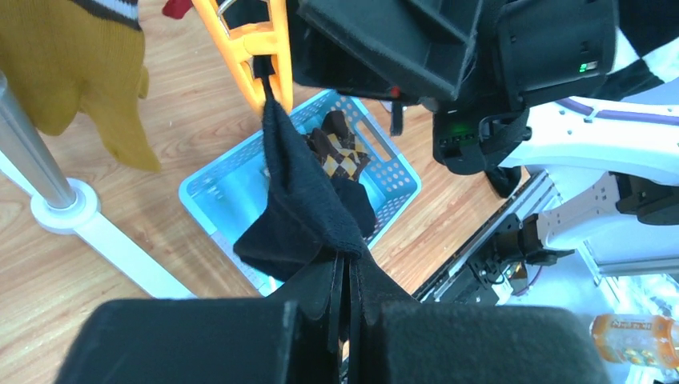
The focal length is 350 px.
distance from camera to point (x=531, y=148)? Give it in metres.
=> 0.284
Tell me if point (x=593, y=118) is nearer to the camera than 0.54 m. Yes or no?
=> Yes
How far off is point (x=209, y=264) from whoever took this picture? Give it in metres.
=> 0.443
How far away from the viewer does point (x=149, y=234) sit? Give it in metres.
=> 0.419
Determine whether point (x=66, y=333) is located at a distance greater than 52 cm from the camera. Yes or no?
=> No
